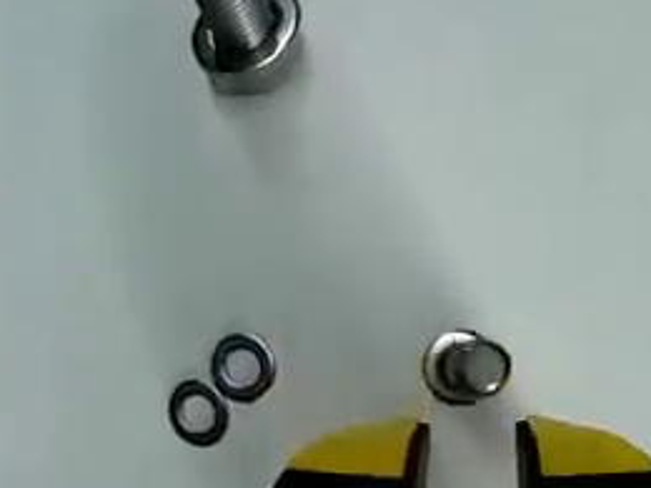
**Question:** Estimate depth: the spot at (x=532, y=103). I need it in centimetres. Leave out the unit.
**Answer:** 15.1

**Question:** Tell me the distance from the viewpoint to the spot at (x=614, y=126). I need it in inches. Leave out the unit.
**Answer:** 5.7

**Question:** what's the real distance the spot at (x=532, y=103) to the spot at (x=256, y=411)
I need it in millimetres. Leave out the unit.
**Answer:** 123

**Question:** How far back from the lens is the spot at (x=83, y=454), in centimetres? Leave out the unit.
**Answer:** 15.0

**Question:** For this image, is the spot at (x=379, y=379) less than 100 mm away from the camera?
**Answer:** no

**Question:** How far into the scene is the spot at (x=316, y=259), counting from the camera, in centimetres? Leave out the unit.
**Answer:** 15.1

